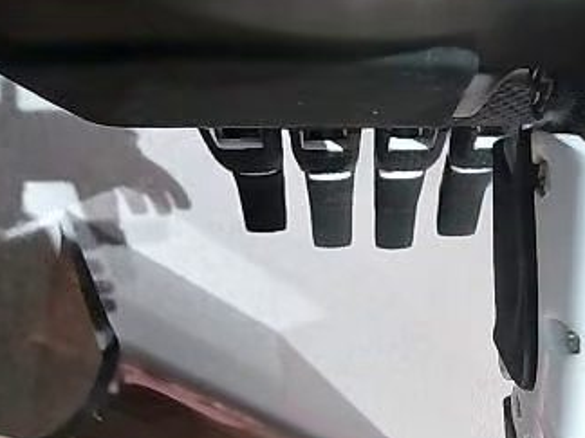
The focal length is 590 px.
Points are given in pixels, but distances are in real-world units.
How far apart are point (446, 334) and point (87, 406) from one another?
641mm

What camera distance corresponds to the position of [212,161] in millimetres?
657

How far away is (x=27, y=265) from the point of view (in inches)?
23.10

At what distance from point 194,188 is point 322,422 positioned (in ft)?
1.102

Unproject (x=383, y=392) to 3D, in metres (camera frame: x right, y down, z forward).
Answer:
(0.124, 0.239, 0.783)

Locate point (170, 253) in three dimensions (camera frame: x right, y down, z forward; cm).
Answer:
(-12.7, 3.8, 64.4)

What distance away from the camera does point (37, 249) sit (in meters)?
0.590

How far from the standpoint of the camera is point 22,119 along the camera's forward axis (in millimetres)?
580

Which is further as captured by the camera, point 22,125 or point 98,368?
point 22,125

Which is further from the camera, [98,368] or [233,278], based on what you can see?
[233,278]

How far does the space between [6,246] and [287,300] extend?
0.294 meters

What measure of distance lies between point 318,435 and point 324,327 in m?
0.378

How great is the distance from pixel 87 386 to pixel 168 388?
3.6 centimetres

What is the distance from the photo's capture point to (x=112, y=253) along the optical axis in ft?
2.029

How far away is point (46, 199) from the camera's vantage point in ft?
1.939

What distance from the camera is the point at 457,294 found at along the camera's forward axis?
2.714 ft

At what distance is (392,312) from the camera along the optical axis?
0.780 m

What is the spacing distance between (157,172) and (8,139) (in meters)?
0.132

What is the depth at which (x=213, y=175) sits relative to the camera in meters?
0.660

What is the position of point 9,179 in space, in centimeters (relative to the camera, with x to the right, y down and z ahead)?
(-25.3, -3.3, 57.9)
